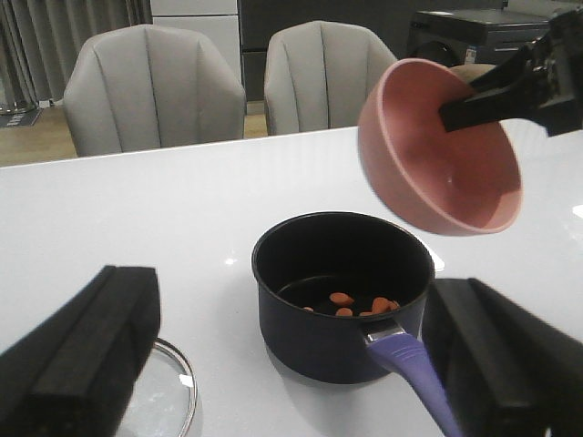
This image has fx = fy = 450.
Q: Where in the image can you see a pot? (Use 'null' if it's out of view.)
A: 315,341
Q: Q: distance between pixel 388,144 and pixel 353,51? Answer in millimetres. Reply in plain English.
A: ~1150mm
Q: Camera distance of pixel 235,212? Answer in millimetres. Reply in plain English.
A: Pixel 235,212 sits about 655mm away.
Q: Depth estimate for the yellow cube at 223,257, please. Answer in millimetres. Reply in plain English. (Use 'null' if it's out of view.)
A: null
